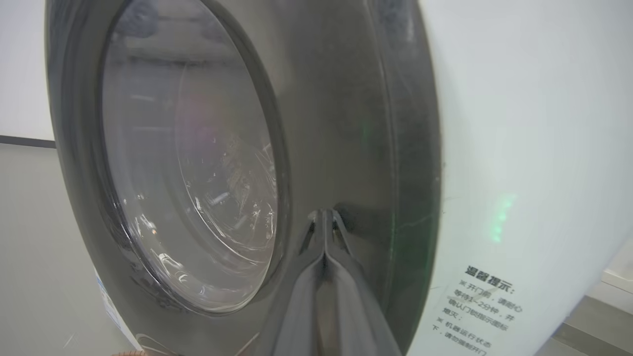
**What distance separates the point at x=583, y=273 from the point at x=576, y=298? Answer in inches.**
0.5 inches

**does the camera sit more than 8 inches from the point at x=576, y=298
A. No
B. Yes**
A.

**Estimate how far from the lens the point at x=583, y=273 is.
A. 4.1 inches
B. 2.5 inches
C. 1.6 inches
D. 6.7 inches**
A.

